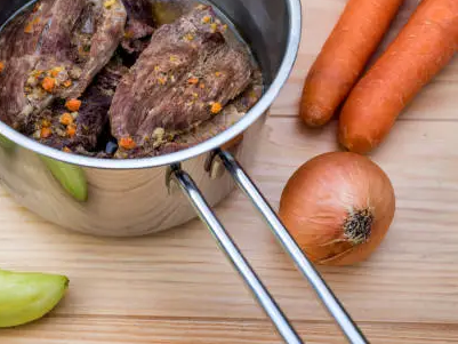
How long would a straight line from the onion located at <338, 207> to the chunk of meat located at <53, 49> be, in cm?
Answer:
19.7 cm
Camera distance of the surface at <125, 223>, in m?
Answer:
0.729 m
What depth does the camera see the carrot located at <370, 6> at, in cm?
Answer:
82.2 cm
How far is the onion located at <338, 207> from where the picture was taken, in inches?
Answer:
28.1 in
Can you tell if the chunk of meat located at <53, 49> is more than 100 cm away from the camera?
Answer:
no
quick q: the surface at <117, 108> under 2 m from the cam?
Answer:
yes
